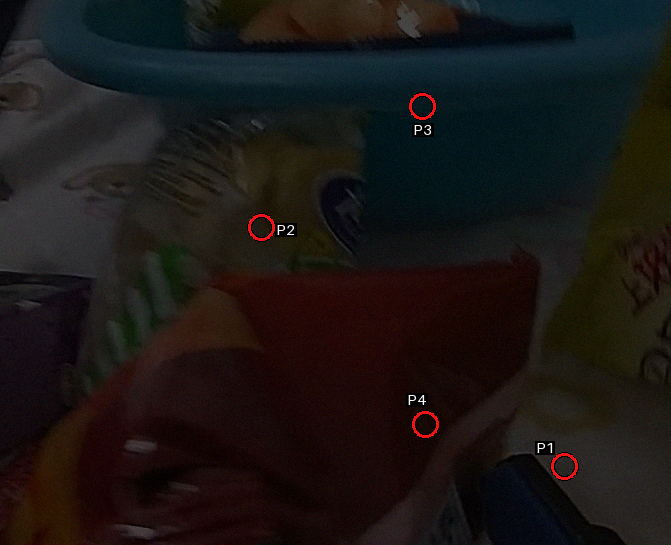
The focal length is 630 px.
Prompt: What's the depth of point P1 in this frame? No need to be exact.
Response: 17 cm

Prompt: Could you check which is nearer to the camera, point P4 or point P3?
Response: Point P4

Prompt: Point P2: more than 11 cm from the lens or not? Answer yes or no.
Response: Yes

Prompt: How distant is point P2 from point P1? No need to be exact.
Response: 11 cm

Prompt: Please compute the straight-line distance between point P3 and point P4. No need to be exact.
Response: 9 cm

